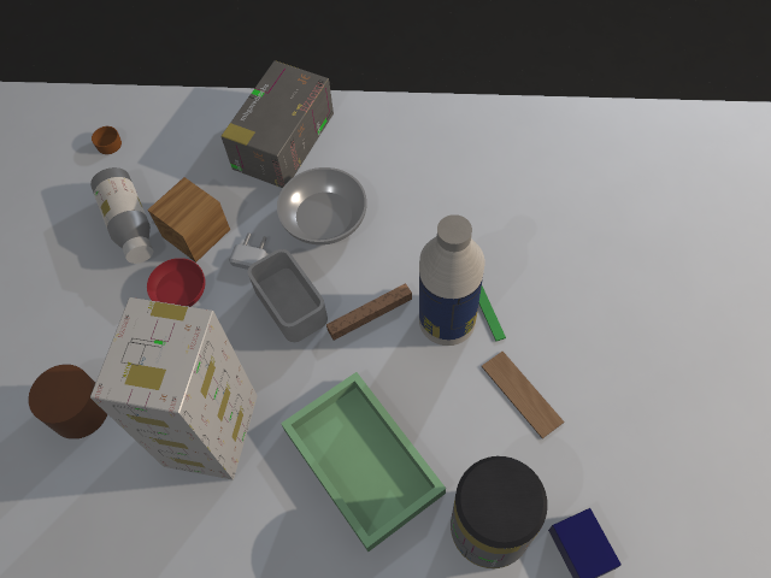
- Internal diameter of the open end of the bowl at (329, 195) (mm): 96
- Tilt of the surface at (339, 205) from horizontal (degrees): 0
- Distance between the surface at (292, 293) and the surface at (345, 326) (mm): 77
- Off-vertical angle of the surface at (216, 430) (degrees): 0
